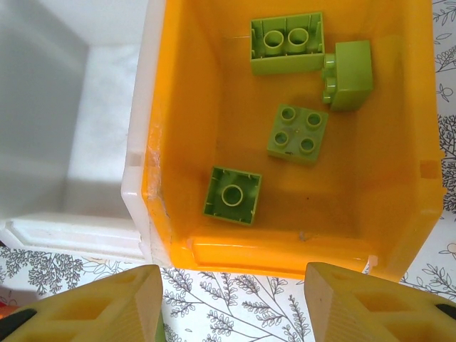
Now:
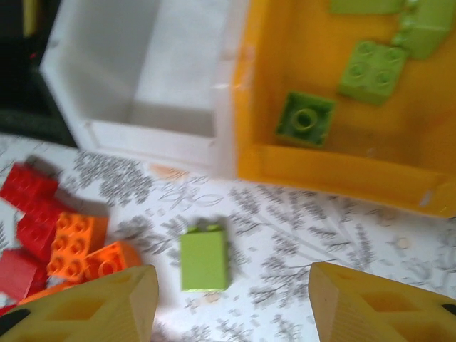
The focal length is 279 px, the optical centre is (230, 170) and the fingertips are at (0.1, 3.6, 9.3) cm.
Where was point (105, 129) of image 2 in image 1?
[30, 226]
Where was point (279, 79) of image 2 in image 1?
[210, 147]
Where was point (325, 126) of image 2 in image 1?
[254, 201]
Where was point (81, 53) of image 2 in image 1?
out of view
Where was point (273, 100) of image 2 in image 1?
[205, 171]
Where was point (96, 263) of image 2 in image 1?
out of view
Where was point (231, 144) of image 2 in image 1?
[158, 243]
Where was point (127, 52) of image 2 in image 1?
[51, 133]
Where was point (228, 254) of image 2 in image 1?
[165, 338]
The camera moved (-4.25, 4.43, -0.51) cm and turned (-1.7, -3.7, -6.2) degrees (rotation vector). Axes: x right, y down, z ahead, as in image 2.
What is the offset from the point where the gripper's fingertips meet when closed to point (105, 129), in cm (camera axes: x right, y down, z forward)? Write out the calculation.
Same point in image 1: (30, 226)
Lens distortion: small
Corrected for the turn = (30, 226) rotated by (1.7, 3.7, 6.2) degrees = (53, 195)
Disparity in y = 195 - 129 = 66 px
Pixels from centre = 195 - 170 = 25 px
Depth = (focal length × move down - pixels from centre × move ahead) / disparity = (279 × 4.43 - 25 × (-0.51)) / 66 = (1235.97 - (-12.75)) / 66 = 1248.72 / 66 = 18.9 cm
Right of the camera = (x - centre x) × depth / focal length = (105 - 230) × 18.9 / 279 = -8.5 cm
Down from the camera = (y - centre y) × depth / focal length = (129 - 170) × 18.9 / 279 = -2.8 cm
From the fingertips = (right, down, depth) - fingertips = (-8.5, -2.8, 18.9) - (0.1, 3.6, 9.3) = (-8.6, -6.4, 9.6) cm
Between the fingers? no
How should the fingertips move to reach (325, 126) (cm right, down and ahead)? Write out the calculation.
Same point in image 1: (254, 201)
Lens distortion: small
Corrected for the turn = (254, 201) rotated by (1.7, 3.7, 6.2) degrees = (269, 196)
Disparity in y = 196 - 126 = 70 px
Pixels from centre = 196 - 170 = 26 px
Depth = (focal length × move down - pixels from centre × move ahead) / disparity = (279 × 4.43 - 26 × (-0.51)) / 70 = (1235.97 - (-13.26)) / 70 = 1249.23 / 70 = 17.8 cm
Right of the camera = (x - centre x) × depth / focal length = (325 - 230) × 17.8 / 279 = 6.1 cm
Down from the camera = (y - centre y) × depth / focal length = (126 - 170) × 17.8 / 279 = -2.8 cm
From the fingertips = (right, down, depth) - fingertips = (6.1, -2.8, 17.8) - (0.1, 3.6, 9.3) = (6.0, -6.4, 8.5) cm
Between the fingers? no
